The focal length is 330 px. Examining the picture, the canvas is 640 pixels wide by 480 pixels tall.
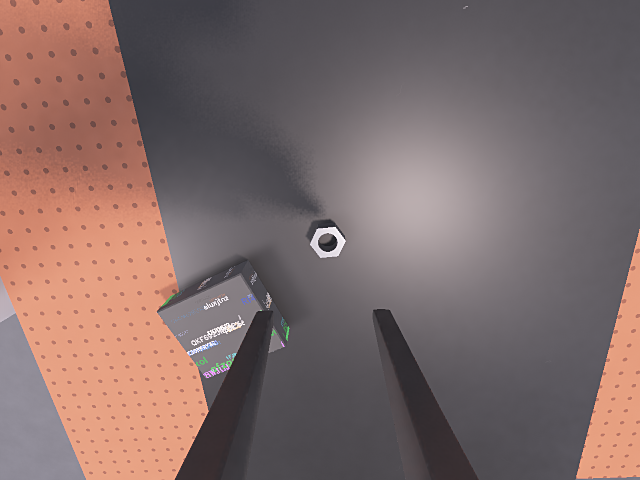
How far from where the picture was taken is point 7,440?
1136 millimetres

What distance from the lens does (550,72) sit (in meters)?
0.181

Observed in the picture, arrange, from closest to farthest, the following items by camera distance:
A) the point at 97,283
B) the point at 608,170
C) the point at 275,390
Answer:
1. the point at 608,170
2. the point at 97,283
3. the point at 275,390

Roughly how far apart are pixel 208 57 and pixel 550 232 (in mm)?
231

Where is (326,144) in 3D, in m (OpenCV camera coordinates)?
(0.004, -0.056, 0.195)

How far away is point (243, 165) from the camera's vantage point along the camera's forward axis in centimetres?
20.0

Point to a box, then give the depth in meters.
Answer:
(220, 317), 0.210 meters

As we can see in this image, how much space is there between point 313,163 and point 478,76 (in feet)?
0.336

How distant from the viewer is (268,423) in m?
0.268

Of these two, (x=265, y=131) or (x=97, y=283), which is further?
(x=97, y=283)

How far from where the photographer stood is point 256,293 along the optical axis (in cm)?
20.9

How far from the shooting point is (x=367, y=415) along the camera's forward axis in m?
0.264

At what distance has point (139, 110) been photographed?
19.0 centimetres

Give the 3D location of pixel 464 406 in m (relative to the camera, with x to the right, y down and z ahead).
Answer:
(0.113, 0.131, 0.259)

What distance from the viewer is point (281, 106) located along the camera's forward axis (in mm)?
188

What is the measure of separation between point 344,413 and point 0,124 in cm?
30.0

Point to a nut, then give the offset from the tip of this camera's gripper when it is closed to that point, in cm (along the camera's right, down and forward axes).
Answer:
(327, 249), offset (0.3, -2.4, 7.8)

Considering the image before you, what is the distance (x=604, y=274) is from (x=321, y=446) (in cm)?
24.6

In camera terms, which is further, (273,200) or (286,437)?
(286,437)
